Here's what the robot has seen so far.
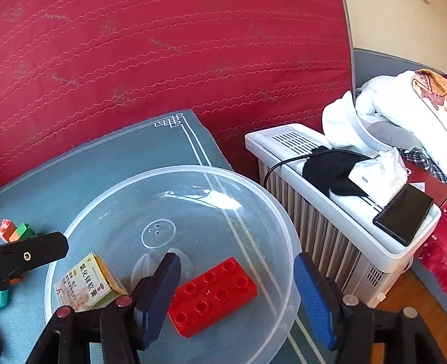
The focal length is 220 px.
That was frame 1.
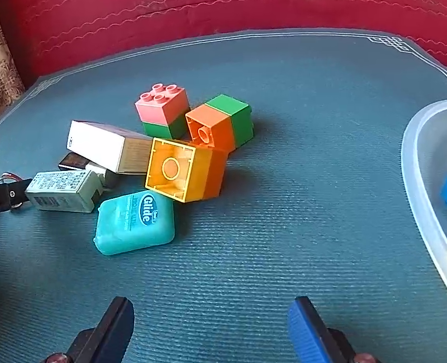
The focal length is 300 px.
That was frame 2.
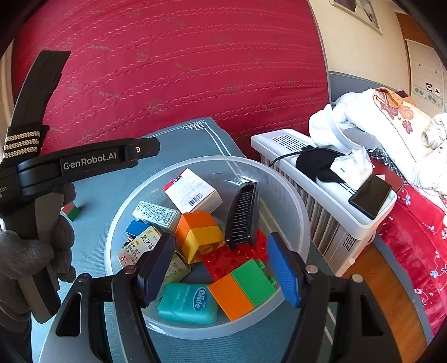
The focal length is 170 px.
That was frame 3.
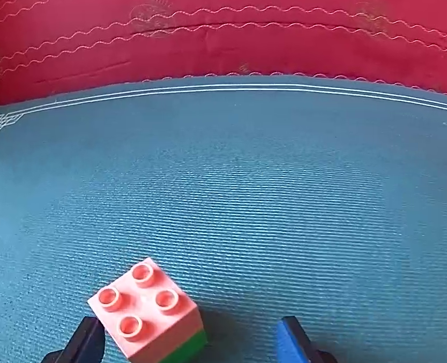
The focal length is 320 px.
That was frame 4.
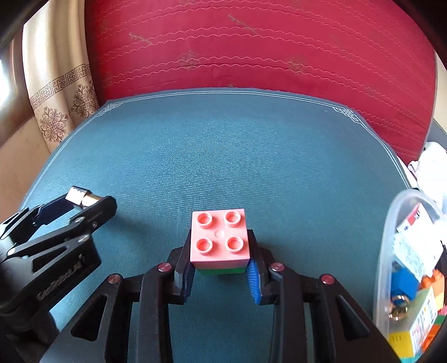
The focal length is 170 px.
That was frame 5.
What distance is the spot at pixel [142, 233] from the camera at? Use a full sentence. From the lens, the spot at pixel [142, 233] is about 14.3 centimetres away.
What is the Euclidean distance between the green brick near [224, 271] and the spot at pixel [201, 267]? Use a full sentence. The segment joining the green brick near [224, 271] and the spot at pixel [201, 267] has a length of 1.5 centimetres.
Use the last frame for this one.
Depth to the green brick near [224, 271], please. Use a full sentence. The green brick near [224, 271] appears at a camera distance of 9.4 centimetres.
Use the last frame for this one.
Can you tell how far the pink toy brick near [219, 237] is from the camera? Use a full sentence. By my estimate, the pink toy brick near [219, 237] is 8.9 centimetres from the camera.
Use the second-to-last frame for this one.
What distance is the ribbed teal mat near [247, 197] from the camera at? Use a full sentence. The distance from the camera to the ribbed teal mat near [247, 197] is 20.8 centimetres.
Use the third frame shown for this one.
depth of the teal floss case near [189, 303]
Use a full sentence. The teal floss case near [189, 303] appears at a camera distance of 11.7 centimetres.
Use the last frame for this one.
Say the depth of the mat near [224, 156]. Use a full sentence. Relative to the camera, the mat near [224, 156] sits at a depth of 20.6 centimetres.
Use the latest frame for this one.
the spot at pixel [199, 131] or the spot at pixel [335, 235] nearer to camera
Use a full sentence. For the spot at pixel [199, 131] versus the spot at pixel [335, 235], closer to the camera is the spot at pixel [335, 235].
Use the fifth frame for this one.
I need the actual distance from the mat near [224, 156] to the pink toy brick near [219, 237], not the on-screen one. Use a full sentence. The straight-line distance between the mat near [224, 156] and the pink toy brick near [219, 237] is 13.5 centimetres.
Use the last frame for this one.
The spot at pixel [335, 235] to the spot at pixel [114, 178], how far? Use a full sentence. The distance from the spot at pixel [335, 235] to the spot at pixel [114, 178] is 25.8 centimetres.
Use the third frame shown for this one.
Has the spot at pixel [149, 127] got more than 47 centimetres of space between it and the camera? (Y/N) Y
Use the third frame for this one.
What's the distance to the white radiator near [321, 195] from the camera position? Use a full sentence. The depth of the white radiator near [321, 195] is 36.2 centimetres.
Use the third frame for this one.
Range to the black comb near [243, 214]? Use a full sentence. The black comb near [243, 214] appears at a camera distance of 16.4 centimetres.
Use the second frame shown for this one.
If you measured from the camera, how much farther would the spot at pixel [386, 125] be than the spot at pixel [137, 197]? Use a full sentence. Behind the spot at pixel [137, 197], at a greater camera distance, sits the spot at pixel [386, 125], by 4.9 centimetres.
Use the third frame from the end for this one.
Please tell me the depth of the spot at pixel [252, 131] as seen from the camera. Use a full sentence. Relative to the camera, the spot at pixel [252, 131] sits at a depth of 73.2 centimetres.
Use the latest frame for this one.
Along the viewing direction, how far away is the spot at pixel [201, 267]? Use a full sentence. Measured from the camera, the spot at pixel [201, 267] is 8.8 centimetres away.
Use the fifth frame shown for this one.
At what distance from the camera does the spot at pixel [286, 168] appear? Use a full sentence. The camera sees the spot at pixel [286, 168] at a depth of 19.0 centimetres.
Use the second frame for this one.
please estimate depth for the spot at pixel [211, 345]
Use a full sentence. The distance between the camera and the spot at pixel [211, 345] comes out to 12.5 centimetres.
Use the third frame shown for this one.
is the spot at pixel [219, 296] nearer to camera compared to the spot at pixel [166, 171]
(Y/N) Y
